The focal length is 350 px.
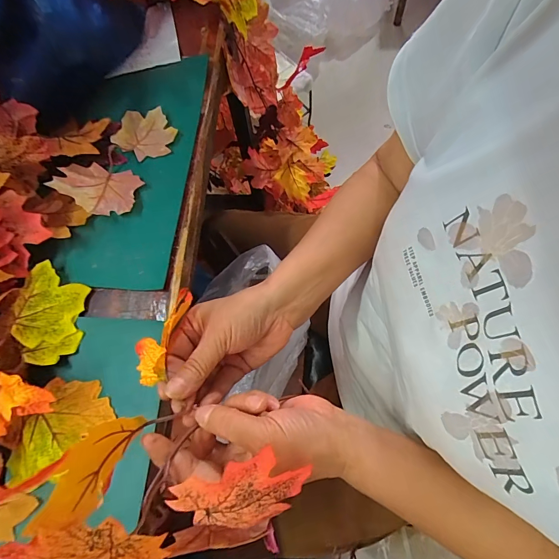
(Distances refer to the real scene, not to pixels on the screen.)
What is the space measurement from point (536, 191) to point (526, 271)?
0.04 meters

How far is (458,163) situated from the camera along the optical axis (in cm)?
22.2

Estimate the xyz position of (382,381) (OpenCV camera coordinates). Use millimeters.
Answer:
(107, 106, 356)

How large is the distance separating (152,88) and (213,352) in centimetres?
39.8

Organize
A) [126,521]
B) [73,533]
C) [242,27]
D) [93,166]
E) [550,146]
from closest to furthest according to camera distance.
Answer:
[550,146]
[73,533]
[126,521]
[93,166]
[242,27]

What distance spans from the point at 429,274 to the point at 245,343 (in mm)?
153

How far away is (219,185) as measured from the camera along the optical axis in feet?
3.46

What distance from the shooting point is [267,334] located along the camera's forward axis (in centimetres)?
30.1

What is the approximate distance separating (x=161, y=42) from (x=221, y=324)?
0.44 m

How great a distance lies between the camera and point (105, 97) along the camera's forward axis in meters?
0.47

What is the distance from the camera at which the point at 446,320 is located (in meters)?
0.24

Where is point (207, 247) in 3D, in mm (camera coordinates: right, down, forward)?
(-128, -56, 639)

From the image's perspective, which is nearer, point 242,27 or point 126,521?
point 126,521

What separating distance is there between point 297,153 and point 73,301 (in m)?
0.48

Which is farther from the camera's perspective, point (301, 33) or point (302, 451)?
point (301, 33)

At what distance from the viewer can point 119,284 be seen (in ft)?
1.24

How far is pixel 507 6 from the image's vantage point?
18.6 cm

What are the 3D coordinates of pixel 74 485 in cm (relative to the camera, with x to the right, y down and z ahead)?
(-12.5, 12.6, 22.1)

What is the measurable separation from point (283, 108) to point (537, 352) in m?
0.71

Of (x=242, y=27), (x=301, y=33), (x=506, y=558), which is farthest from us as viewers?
(x=301, y=33)

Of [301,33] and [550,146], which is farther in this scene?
[301,33]

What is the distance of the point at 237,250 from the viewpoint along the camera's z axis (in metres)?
0.58

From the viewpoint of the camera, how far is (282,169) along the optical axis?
0.73 m
